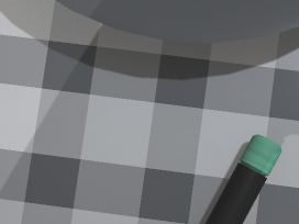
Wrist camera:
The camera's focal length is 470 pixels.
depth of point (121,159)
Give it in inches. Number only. 5.9
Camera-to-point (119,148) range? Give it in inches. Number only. 5.9
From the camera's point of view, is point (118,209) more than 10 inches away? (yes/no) No
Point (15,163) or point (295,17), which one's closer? point (295,17)
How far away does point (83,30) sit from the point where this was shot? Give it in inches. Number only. 6.1
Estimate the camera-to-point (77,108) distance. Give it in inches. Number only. 6.0
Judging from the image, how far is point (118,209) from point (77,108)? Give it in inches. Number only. 1.3
